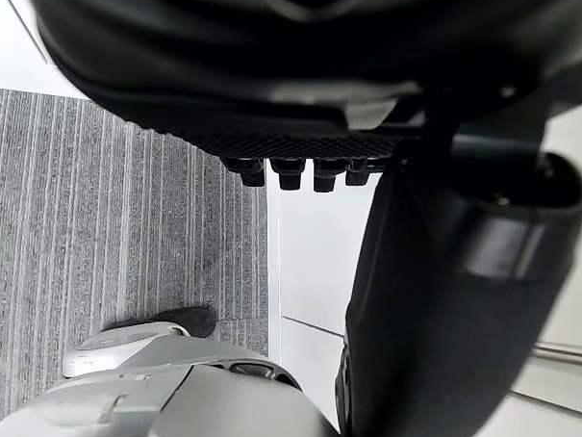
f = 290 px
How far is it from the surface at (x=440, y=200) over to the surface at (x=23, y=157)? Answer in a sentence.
The real-world distance between the surface at (x=440, y=200) and the surface at (x=23, y=157) is approximately 734 mm.
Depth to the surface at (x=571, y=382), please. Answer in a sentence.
The surface at (x=571, y=382) appears at a camera distance of 117 mm.
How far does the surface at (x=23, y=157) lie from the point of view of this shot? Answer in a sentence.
The surface at (x=23, y=157) sits 556 mm from the camera.
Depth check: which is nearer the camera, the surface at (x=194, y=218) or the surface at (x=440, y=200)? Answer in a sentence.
In the comparison between the surface at (x=194, y=218) and the surface at (x=440, y=200), the closer to the camera is the surface at (x=440, y=200).
